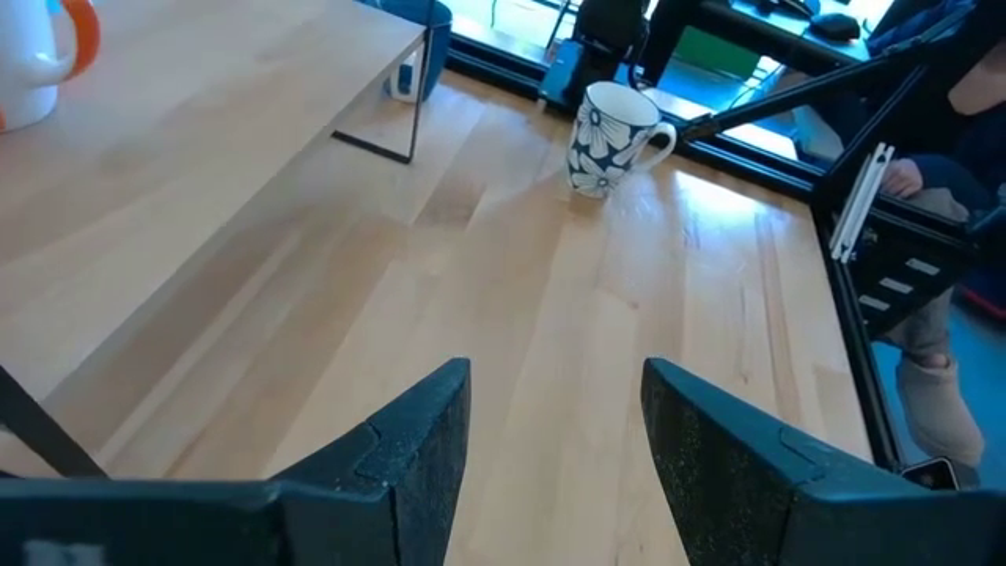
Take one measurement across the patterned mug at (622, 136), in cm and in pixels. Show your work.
Physical size ≈ 12.1 cm
Endpoints: (603, 197), (637, 93)
Apparent size = √((637 - 603)² + (197 - 93)²) = 109 px
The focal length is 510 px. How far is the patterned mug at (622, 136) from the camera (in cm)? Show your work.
Distance from the camera = focal length × physical size / apparent size = 510 × 12.1 / 109 = 56.6 cm
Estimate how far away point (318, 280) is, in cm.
43.4
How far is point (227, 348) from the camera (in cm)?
37.4
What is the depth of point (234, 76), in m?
0.346
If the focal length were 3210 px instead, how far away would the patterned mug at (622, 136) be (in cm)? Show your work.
Distance from the camera = focal length × physical size / apparent size = 3210 × 12.1 / 109 = 356.3 cm
